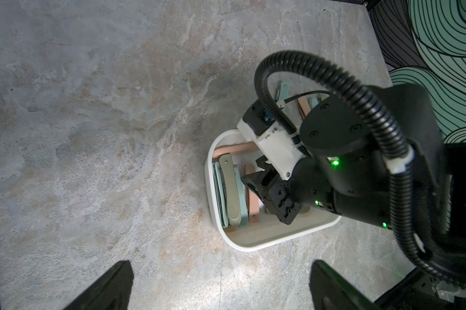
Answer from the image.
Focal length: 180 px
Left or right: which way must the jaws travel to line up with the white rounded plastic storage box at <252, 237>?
Right!
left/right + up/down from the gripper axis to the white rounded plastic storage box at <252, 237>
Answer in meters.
Go 0.053 m to the right and 0.137 m down.
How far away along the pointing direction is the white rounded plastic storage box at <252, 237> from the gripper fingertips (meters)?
0.147 m or so.
